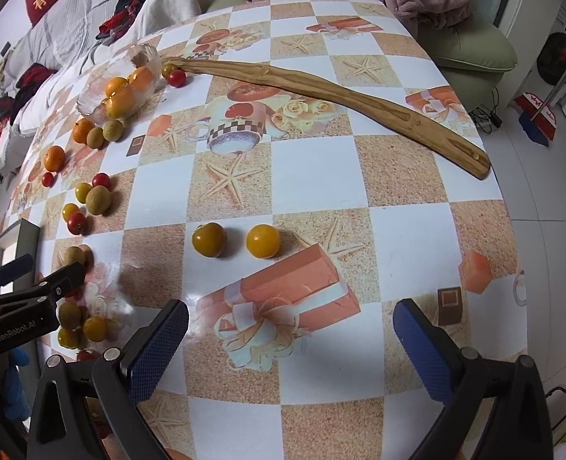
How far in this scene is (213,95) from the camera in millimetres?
217

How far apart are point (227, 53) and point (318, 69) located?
0.126m

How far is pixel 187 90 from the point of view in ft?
0.747

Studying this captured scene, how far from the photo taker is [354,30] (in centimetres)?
23.3

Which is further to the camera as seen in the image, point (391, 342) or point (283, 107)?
point (283, 107)

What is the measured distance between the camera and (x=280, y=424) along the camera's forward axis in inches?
4.75

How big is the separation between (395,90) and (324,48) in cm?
10.2

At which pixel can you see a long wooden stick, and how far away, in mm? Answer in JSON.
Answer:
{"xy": [335, 94], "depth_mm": 184}

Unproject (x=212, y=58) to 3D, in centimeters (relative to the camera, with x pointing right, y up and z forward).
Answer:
(-9.2, 22.1, 24.7)

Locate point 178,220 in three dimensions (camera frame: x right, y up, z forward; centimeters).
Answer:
(-8.0, 0.7, 17.5)

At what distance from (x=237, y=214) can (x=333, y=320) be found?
9.6 centimetres

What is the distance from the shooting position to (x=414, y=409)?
0.361 ft

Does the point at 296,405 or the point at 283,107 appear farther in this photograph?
the point at 283,107

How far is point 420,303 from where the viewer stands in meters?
0.134

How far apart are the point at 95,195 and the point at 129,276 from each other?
83 mm

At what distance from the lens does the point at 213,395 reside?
0.432 feet

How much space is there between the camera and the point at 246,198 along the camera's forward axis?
0.173 m

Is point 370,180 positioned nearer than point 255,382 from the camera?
No
